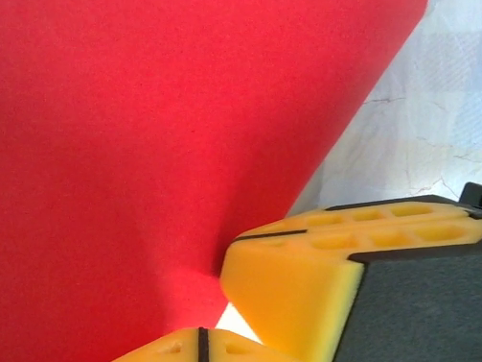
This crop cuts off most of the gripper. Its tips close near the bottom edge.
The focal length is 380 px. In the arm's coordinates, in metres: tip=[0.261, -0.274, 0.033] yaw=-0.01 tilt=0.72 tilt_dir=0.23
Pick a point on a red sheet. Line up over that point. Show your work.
Red sheet: at (102, 127)
Where the gripper would land: (167, 322)
Offset right in the image ≈ -0.015 m
Offset up in the image ≈ 0.055 m
Image right, in the arm's axes = (cos(yaw), sin(yaw)) = (cos(-0.01), sin(-0.01)) = (1.000, -0.010)
Image up, in the arm's axes = (-sin(yaw), cos(yaw)) = (0.010, 1.000)
Move = offset right * image right + offset up * image up = -0.015 * (1.000, -0.010) + 0.055 * (0.010, 1.000) = (-0.014, 0.055) m
Target = tip + move = (0.261, -0.274) + (-0.014, 0.055) = (0.247, -0.219) m
Distance to move = sqrt((-0.014)^2 + 0.055^2) = 0.057 m
Lined up already (within 0.02 m)? 0.057 >= 0.02, so no
